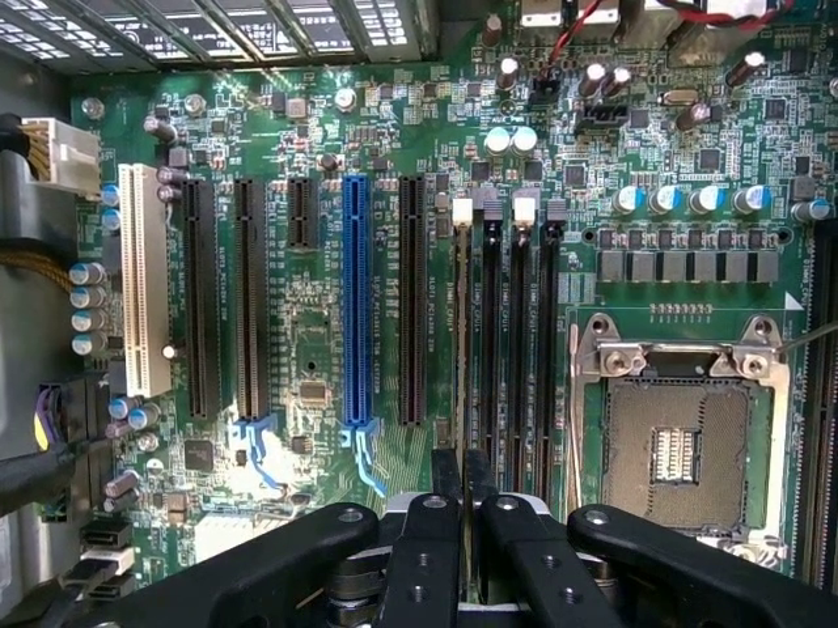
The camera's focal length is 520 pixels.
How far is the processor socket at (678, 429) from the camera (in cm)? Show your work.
True size ≈ 7.8 cm
Edges: (567, 426), (788, 432)
Size in the image = √((788 - 567)² + (432 - 426)²) = 221 px
Depth = focal length · true size / size in the image = 520 · 7.8 / 221 = 18.4 cm
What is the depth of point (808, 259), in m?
0.18
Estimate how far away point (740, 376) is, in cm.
18.1
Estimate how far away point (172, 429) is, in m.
0.20
